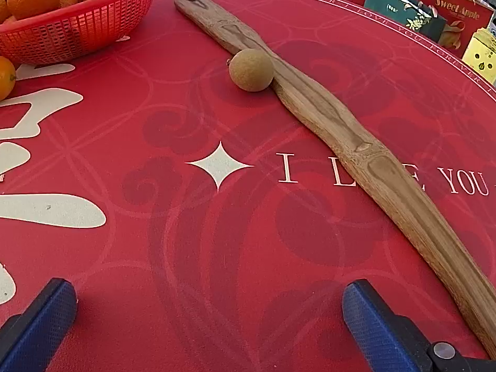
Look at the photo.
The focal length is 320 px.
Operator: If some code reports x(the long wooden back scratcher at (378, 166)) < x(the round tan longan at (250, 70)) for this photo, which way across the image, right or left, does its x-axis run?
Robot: left
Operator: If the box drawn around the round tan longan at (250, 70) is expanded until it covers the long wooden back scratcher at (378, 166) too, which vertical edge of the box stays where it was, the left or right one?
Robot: left
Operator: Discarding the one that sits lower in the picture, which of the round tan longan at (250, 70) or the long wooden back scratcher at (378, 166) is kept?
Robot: the round tan longan
